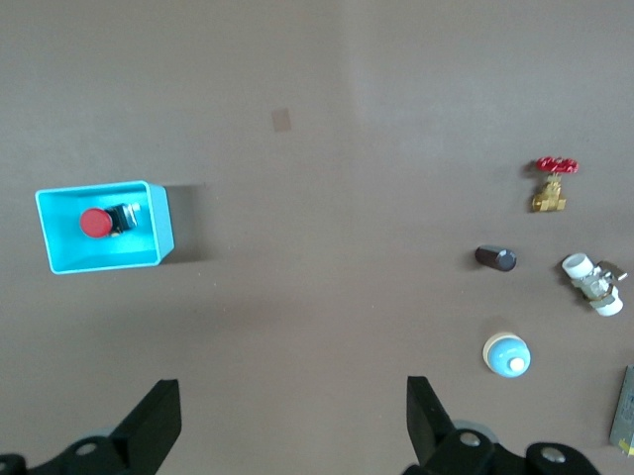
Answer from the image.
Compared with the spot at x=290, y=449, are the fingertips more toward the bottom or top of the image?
top
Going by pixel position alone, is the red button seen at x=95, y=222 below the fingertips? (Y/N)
N
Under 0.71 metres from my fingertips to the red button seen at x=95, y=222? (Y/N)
Y
